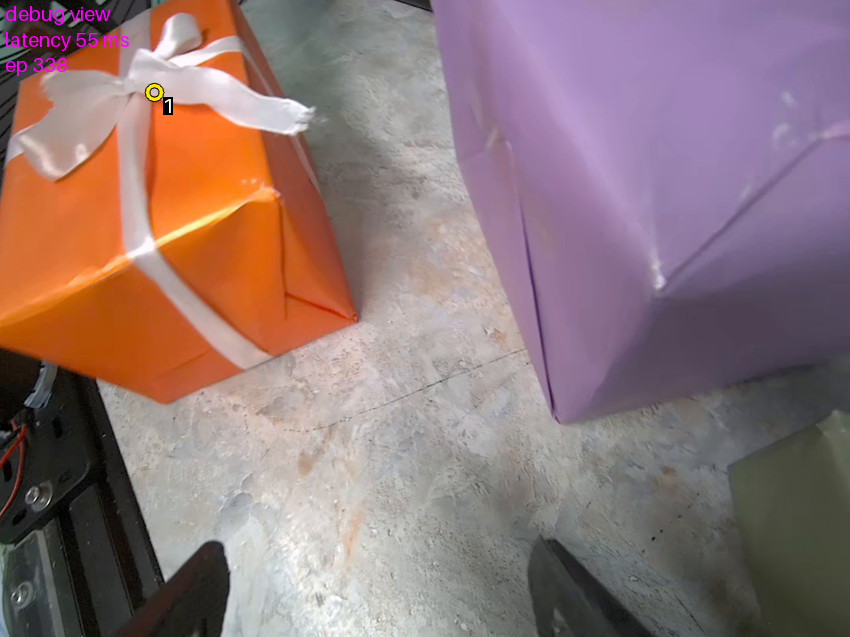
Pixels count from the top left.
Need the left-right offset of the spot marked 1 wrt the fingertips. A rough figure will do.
Roughly 4 inches to the left for the spot marked 1.
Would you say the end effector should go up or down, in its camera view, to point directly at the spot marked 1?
Go up.
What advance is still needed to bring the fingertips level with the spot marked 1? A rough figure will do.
It's 6 inches.
